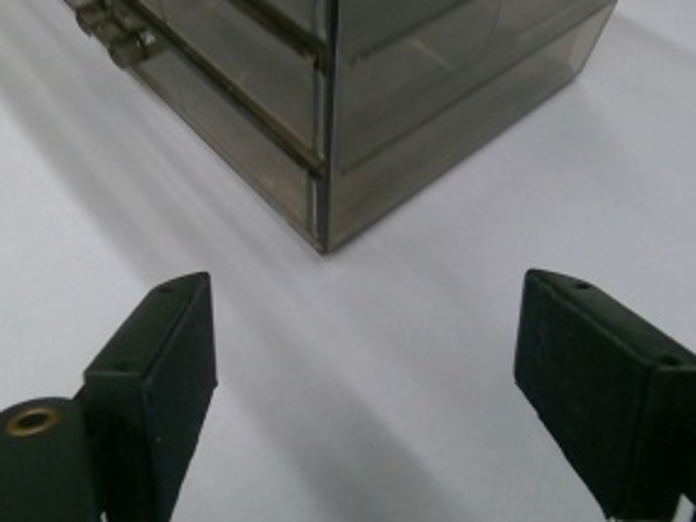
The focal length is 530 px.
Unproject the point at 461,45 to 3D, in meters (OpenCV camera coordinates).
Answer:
(0.029, -0.056, 0.141)

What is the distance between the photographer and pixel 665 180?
0.192 m

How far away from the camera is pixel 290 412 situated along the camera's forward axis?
0.141 meters

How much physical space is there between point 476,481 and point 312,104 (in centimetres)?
10.1

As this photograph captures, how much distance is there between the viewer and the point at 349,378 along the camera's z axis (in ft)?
0.483

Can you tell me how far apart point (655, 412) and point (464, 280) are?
0.098 m

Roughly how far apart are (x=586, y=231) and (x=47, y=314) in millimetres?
171

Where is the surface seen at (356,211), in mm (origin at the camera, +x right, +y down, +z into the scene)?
(2, -14, 159)

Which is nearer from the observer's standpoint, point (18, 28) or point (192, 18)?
point (192, 18)

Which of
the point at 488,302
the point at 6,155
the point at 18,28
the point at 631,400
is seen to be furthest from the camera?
the point at 18,28

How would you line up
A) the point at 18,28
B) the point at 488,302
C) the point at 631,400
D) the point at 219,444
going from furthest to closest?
the point at 18,28 > the point at 488,302 > the point at 219,444 > the point at 631,400

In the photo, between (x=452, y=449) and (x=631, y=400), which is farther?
(x=452, y=449)

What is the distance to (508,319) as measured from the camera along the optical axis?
15.9 centimetres

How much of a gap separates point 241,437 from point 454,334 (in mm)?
67

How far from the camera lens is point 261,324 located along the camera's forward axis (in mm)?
154

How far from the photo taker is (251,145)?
0.160 meters

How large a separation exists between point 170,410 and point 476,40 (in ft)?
0.402

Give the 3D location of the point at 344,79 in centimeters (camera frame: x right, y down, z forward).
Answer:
(-0.1, -3.9, 11.5)

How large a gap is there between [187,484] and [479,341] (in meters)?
0.088

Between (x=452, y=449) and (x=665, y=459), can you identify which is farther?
(x=452, y=449)

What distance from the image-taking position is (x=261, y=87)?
139 millimetres

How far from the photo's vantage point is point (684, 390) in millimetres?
68

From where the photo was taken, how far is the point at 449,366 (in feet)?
0.494
